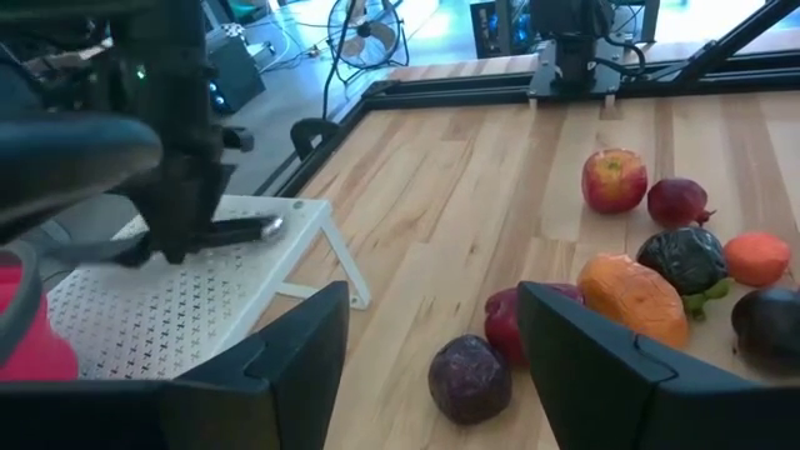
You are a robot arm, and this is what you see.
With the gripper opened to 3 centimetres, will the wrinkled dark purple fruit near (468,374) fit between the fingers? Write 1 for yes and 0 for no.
0

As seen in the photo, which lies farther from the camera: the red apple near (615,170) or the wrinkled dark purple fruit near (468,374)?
the red apple

